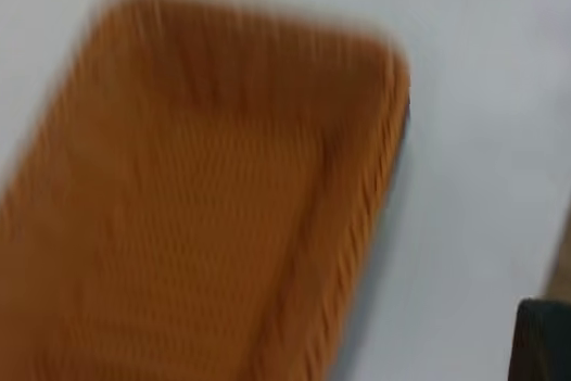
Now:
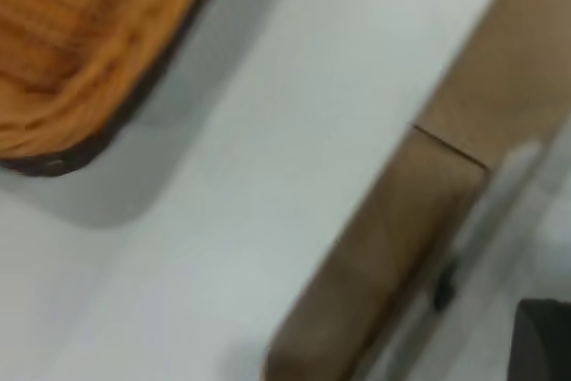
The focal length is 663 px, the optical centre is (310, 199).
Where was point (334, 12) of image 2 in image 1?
[420, 314]
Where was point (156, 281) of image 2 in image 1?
out of view
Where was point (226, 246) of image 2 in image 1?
out of view
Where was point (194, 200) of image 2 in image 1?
out of view
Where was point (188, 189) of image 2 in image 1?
out of view
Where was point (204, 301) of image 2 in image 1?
out of view
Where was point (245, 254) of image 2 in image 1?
out of view
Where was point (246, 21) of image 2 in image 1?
[352, 342]
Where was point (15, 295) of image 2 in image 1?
out of view
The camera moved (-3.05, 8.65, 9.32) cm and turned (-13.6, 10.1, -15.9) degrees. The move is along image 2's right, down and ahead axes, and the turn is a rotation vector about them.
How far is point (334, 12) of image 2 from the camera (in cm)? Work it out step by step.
Same point in image 1: (420, 314)
Lens distortion: small
Corrected for the turn = (420, 314) rotated by (13.6, -10.1, 15.9) degrees = (289, 166)
Parallax in y = 166 - 12 = 154 px
Pixels from centre = 166 - 199 = -33 px
Depth = (focal length × move down - pixels from centre × move ahead) / parallax = (663 × 8.65 - (-33) × 9.32) / 154 = (5734.95 - (-307.56)) / 154 = 6042.51 / 154 = 39.2 cm
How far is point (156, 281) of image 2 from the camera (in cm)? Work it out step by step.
Same point in image 1: out of view, so can't triangulate
Depth by eye ≈ 36.0 cm
